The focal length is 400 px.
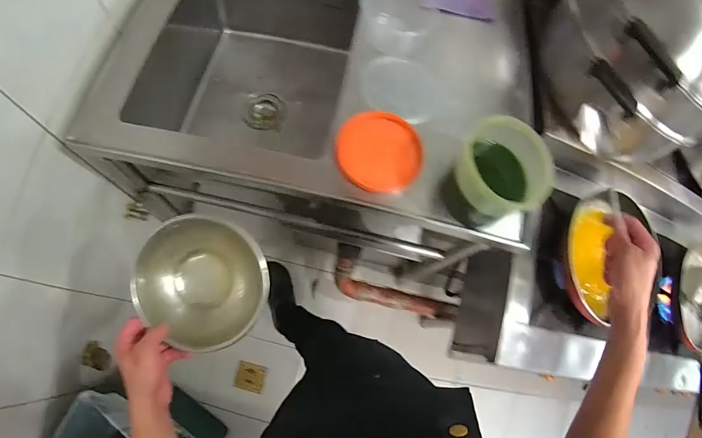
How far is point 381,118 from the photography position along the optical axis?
0.67 metres

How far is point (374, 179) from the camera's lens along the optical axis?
670 mm

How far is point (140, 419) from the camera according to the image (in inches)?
13.74

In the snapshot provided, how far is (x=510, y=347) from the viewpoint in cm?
69.4

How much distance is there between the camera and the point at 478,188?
53.6 cm

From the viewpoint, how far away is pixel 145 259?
434 millimetres

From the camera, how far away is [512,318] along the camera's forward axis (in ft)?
2.32

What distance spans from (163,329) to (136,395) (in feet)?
0.30

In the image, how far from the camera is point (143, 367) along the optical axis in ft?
1.22

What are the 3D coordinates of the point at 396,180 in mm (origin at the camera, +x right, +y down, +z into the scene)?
(79, -67, 675)

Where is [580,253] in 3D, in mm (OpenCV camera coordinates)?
(451, 58, 673)

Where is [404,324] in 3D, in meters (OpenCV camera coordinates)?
(0.200, 0.380, 1.389)

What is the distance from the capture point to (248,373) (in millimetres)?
1276
